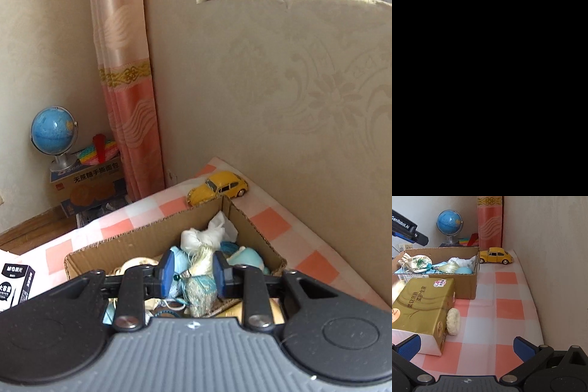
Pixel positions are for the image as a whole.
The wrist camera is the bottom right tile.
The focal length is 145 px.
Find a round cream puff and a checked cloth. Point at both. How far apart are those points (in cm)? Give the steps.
Round cream puff: at (453, 318), depth ≈ 22.6 cm
Checked cloth: at (508, 304), depth ≈ 29.2 cm
Difference in the image plane ≈ 10.9 cm
Depth difference = 29.2 − 22.6 = 6.6 cm
Total distance = √(difference in the image plane² + depth difference²) = √(10.9² + 6.6²) = 12.7 cm
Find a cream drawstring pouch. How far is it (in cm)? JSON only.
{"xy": [418, 263], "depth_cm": 32.5}
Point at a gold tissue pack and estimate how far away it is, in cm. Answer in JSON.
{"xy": [420, 306], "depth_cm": 21.2}
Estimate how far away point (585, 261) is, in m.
0.12
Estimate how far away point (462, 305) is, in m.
0.30
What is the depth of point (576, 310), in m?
0.14
